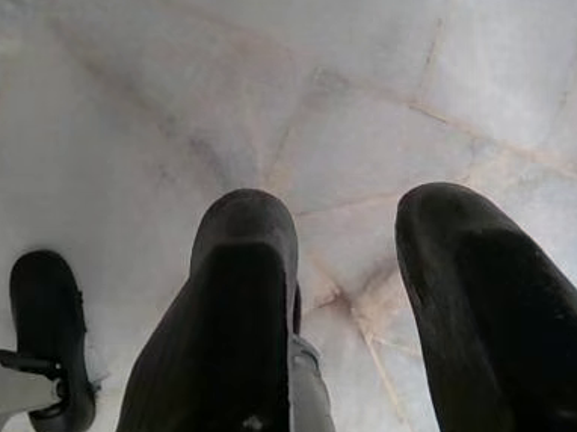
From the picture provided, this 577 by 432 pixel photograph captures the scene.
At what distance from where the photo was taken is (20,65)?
630 mm

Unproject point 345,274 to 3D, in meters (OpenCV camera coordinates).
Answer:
(0.058, 0.059, 0.638)

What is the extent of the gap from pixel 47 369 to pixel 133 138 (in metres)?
0.246

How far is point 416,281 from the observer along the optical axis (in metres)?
0.092

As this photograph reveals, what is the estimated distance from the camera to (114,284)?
24.91 inches

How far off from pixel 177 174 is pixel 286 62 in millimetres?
165

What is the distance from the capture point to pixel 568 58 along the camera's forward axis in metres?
0.649

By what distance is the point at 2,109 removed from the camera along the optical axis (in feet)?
2.064

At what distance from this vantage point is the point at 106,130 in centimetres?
63.1

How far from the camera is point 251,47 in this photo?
63.6cm

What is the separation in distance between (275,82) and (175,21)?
0.126 m

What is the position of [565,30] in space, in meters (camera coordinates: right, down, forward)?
(0.293, -0.197, 0.649)

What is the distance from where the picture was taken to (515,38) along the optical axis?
64.7 cm

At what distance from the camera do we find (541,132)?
2.124 ft

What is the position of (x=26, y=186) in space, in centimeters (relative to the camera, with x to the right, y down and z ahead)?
(-27.9, -3.1, 63.0)

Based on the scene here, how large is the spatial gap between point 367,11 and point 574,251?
13.02 inches

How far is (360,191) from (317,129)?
7.8cm

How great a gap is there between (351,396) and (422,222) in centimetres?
57.8
